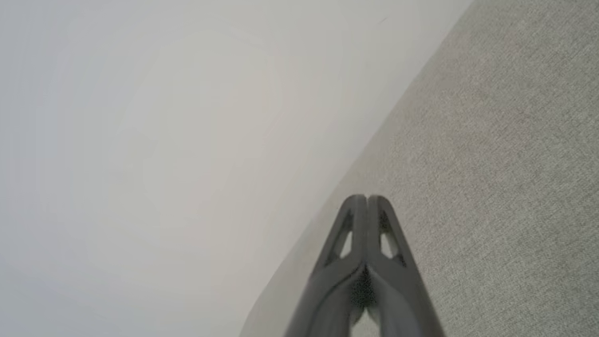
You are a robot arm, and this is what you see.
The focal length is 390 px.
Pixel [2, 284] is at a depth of 85.0 cm.
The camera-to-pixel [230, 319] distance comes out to 80.2 cm.
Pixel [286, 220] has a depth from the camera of 73.2 cm.
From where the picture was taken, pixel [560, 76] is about 19.7 cm away.
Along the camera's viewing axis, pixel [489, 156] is 23.2 cm out.
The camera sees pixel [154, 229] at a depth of 74.7 cm.
